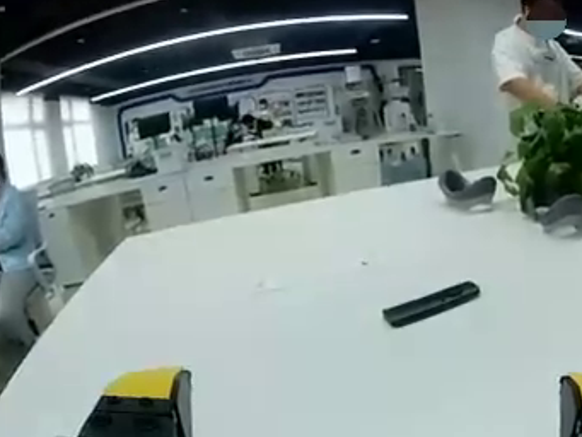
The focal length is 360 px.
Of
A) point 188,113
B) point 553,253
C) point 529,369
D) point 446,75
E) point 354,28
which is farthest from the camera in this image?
point 188,113

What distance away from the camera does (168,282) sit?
2.510 feet

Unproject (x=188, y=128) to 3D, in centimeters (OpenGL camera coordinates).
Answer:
(-134.4, 109.5, -439.2)

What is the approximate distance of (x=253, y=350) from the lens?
18.82 inches

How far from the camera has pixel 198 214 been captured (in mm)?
2529

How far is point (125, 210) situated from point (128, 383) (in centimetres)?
355.4

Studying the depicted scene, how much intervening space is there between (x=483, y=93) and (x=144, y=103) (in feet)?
15.07

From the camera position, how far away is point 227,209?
2.54 meters

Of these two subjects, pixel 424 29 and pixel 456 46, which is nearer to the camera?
pixel 456 46

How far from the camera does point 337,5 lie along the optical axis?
10.961 feet

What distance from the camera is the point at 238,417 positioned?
0.36m

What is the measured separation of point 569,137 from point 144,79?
5239 millimetres

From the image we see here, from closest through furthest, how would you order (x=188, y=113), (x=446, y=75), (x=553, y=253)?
1. (x=553, y=253)
2. (x=446, y=75)
3. (x=188, y=113)

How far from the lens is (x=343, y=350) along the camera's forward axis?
1.440 ft

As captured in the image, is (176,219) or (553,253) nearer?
(553,253)

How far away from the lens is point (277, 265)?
75.6 centimetres

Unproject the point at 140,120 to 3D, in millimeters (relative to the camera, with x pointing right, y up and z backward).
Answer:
(-2018, 1204, -4314)

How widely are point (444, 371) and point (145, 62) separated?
5030 mm

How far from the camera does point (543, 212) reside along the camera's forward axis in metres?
0.64

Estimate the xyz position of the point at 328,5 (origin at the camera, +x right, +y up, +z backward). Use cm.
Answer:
(29.2, 223.4, -334.1)

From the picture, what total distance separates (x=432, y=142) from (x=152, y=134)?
11.298ft

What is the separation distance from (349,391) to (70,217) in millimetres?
2766

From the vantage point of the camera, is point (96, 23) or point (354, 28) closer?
point (96, 23)
